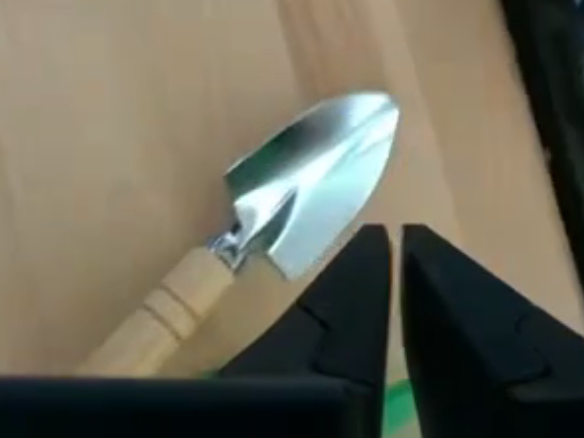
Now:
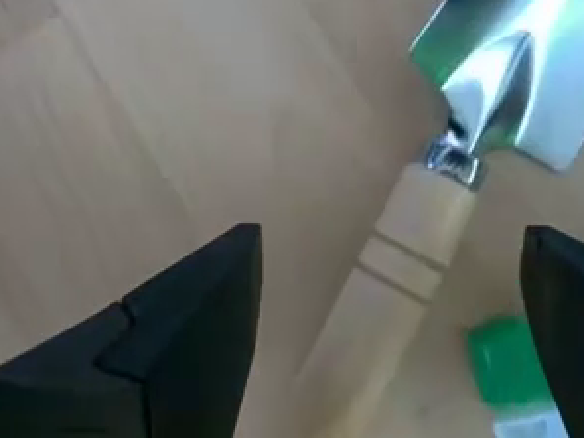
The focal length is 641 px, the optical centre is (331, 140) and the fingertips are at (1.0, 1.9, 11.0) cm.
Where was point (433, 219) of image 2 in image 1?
[203, 286]
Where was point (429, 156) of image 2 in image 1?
[212, 244]
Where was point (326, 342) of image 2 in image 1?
[104, 353]
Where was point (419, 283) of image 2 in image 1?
[181, 325]
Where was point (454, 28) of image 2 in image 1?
[256, 166]
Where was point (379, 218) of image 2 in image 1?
[167, 275]
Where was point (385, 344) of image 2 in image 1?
[144, 363]
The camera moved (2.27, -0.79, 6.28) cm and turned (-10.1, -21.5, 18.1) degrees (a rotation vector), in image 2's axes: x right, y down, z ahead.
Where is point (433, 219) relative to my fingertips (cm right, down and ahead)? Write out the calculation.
Match in image 1: (203, 286)
Lens distortion: small
Without the rotation = (203, 286) rotated by (10.1, 21.5, -18.1) degrees = (477, 166)
Parallax in y = 166 − 219 = -53 px
Pixels from centre = 166 − 140 = 26 px
Depth = (focal length × move down − pixels from centre × move ahead) / parallax = (641 × (-0.79) − 26 × 6.28) / (-53) = (-506.39 − 163.28) / (-53) = -669.67 / (-53) = 12.6 cm
Right of the camera = (x − centre x) × depth / focal length = (433 − 331) × 12.6 / 641 = 2.0 cm
Down from the camera = (y − centre y) × depth / focal length = (219 − 140) × 12.6 / 641 = 1.6 cm
From the fingertips = (right, down, depth) − fingertips = (2.0, 1.6, 12.6) − (1.0, 1.9, 11.0) = (1.0, -0.3, 1.6) cm
Between the fingers? no
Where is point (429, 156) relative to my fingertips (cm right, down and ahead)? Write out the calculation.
Match in image 1: (212, 244)
Lens distortion: small
Without the rotation = (212, 244) rotated by (10.1, 21.5, -18.1) degrees = (472, 124)
Parallax in x = 472 − 429 = 43 px
Pixels from centre = 472 − 331 = 141 px
Depth = (focal length × move right − pixels from centre × move ahead) / parallax = (641 × 2.27 − 141 × 6.28) / 43 = (1455.07 − 885.48) / 43 = 569.59 / 43 = 13.2 cm
Right of the camera = (x − centre x) × depth / focal length = (429 − 331) × 13.2 / 641 = 2.0 cm
Down from the camera = (y − centre y) × depth / focal length = (156 − 140) × 13.2 / 641 = 0.3 cm
From the fingertips = (right, down, depth) − fingertips = (2.0, 0.3, 13.2) − (1.0, 1.9, 11.0) = (1.0, -1.6, 2.2) cm
Between the fingers? no
